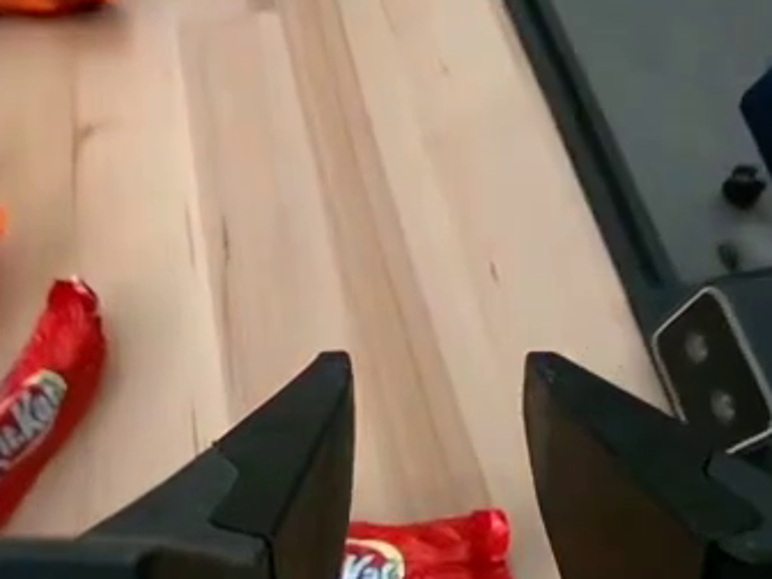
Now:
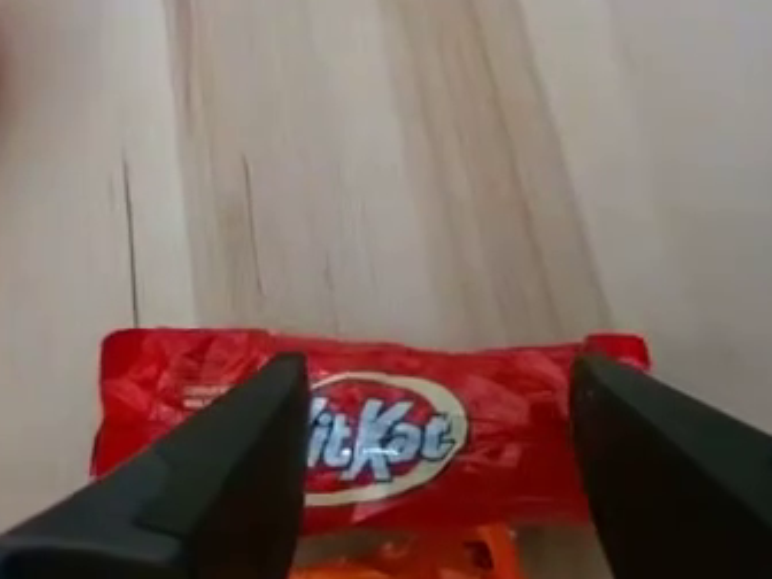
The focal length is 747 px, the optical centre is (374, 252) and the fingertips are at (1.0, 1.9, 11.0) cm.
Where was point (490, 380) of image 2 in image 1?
[417, 539]
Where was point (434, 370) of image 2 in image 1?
[385, 535]
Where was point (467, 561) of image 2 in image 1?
out of view
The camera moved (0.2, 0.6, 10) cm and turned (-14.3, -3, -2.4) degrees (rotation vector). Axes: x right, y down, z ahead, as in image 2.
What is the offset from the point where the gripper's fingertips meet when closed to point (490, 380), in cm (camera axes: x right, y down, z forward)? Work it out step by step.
In image 1: (417, 539)
Lens distortion: small
With the camera's turn undone = (417, 539) rotated by (14.3, 3, 2.4) degrees = (445, 343)
Shift in x = 445 - 490 = -45 px
Pixels from centre = 445 - 374 = 71 px
Depth = (focal length × move right - pixels from centre × move ahead) / shift = (747 × 0.2 - 71 × 10) / (-45) = (149.4 - 710) / (-45) = -560.6 / (-45) = 12.5 cm
Right of the camera = (x - centre x) × depth / focal length = (490 - 374) × 12.5 / 747 = 1.9 cm
Down from the camera = (y - centre y) × depth / focal length = (380 - 252) × 12.5 / 747 = 2.1 cm
Offset = (right, down, depth) - fingertips = (1.9, 2.1, 12.5) - (1.0, 1.9, 11.0) = (0.9, 0.2, 1.5) cm
Between the fingers? maybe
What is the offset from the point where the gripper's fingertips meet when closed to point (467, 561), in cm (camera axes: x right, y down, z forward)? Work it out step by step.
In image 1: out of view, so can't triangulate
Estimated depth ≈ 11.2 cm
Right of the camera = (x - centre x) × depth / focal length = (467 - 374) × 11.2 / 747 = 1.4 cm
Down from the camera = (y - centre y) × depth / focal length = (561 - 252) × 11.2 / 747 = 4.6 cm
Offset = (right, down, depth) - fingertips = (1.4, 4.6, 11.2) - (1.0, 1.9, 11.0) = (0.4, 2.7, 0.2) cm
Between the fingers? no
